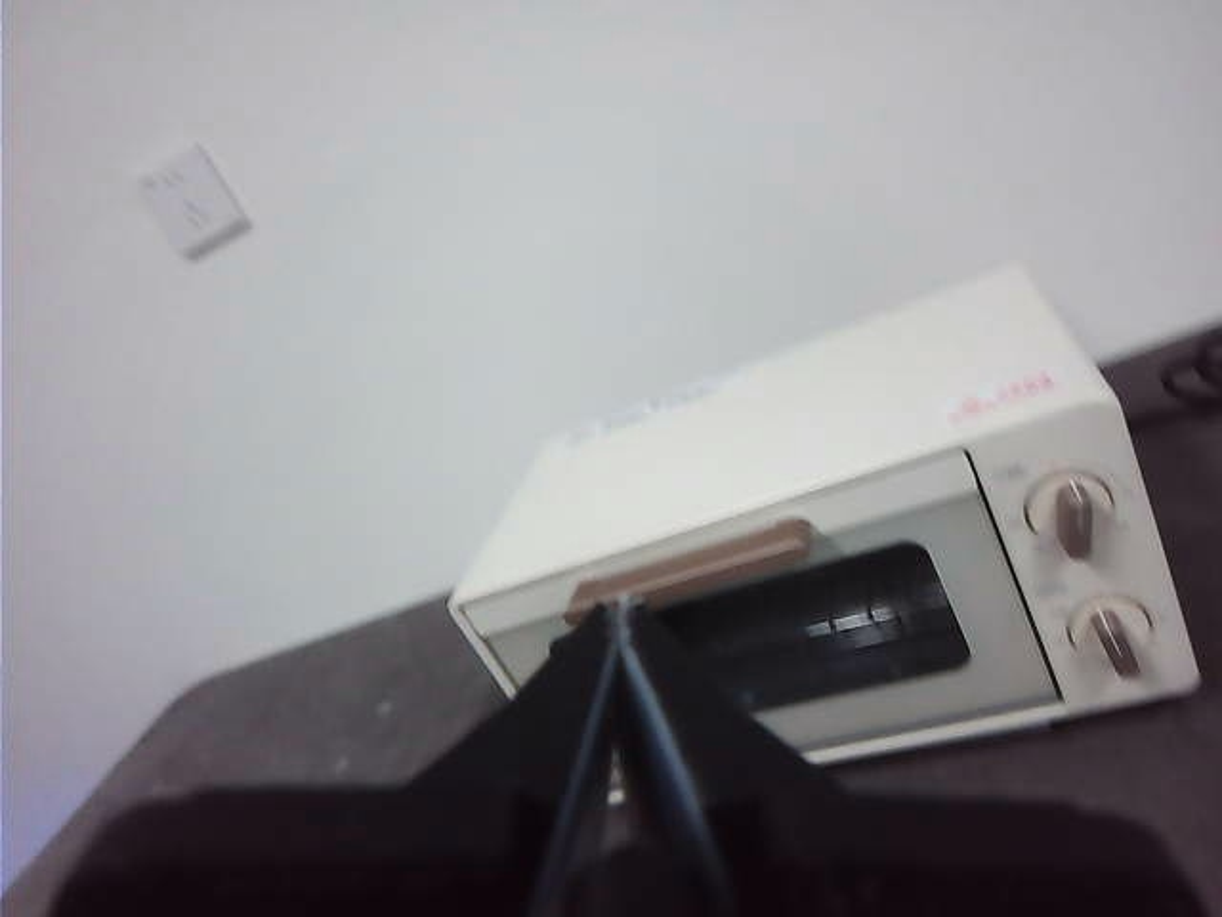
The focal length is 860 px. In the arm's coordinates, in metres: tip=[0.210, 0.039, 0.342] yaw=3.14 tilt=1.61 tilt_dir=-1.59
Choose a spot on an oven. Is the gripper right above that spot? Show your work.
Oven: pixel (860, 518)
Spot straight below the gripper: below the picture
Error right in the picture ≈ 0.067 m
Error up in the picture ≈ 0.270 m
Picture right, in the arm's axes = (cos(yaw), sin(yaw)) = (cos(3.14), sin(3.14)) = (-1.000, 0.002)
Picture up, in the arm's axes = (-sin(yaw), cos(yaw)) = (-0.002, -1.000)
Move = error right × picture right + error up × picture up = 0.067 × (-1.000, 0.002) + 0.270 × (-0.002, -1.000) = (-0.068, -0.270) m
Target = tip + move = (0.210, 0.039) + (-0.068, -0.270) = (0.142, -0.231) m
Length of the move = √((-0.068)² + (-0.270)²) = 0.278 m
Lined up (within 0.02 m)? 0.278 ≥ 0.02, so no
